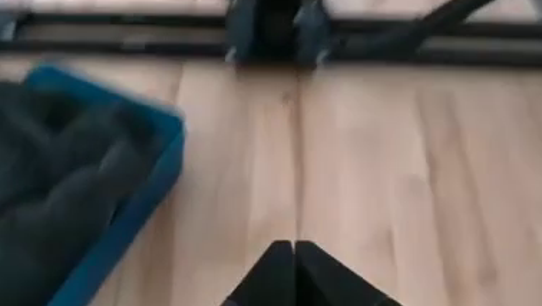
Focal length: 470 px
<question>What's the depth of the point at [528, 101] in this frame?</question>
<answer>56.7 cm</answer>
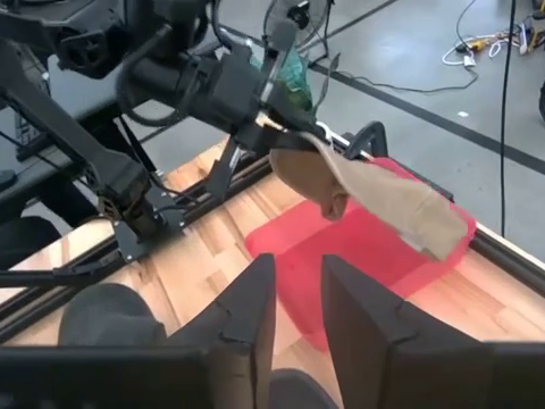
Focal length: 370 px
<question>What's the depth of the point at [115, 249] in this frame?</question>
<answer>67.5 cm</answer>
